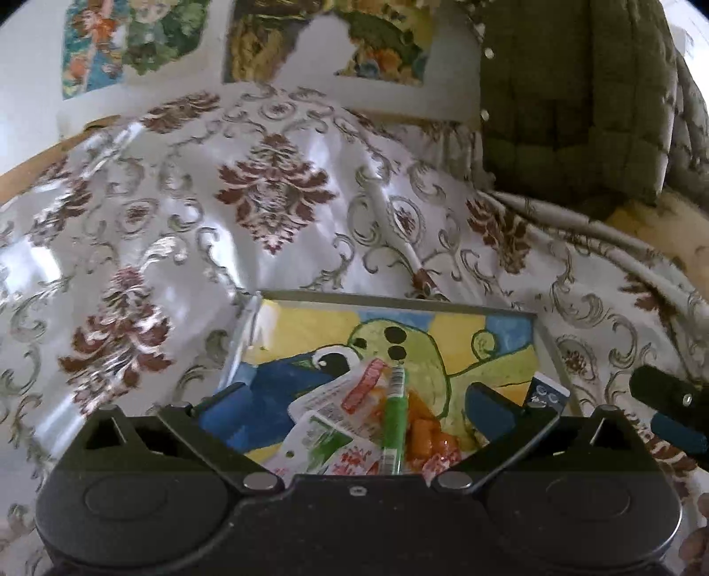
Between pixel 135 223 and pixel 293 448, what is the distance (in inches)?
13.40

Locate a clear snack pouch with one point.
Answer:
(328, 406)

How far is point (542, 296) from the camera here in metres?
0.404

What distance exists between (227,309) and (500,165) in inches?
22.39

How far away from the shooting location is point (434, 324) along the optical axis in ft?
1.260

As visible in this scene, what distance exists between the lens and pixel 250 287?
38.5cm

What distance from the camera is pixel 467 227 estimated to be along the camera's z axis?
1.569ft

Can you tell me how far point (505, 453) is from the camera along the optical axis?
0.220ft

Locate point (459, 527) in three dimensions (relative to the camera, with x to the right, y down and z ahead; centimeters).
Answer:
(1.7, 3.8, 4.6)

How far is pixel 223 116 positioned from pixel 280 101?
0.106 m

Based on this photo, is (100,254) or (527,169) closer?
(100,254)

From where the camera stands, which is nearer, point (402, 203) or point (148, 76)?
point (402, 203)

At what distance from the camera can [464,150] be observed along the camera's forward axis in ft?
2.275

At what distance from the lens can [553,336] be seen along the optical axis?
373 millimetres

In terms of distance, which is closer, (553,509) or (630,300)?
(553,509)

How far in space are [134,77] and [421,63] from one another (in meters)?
0.790

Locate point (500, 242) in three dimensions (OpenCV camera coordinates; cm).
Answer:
(23.1, -10.4, 49.8)

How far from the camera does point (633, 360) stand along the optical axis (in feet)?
1.018
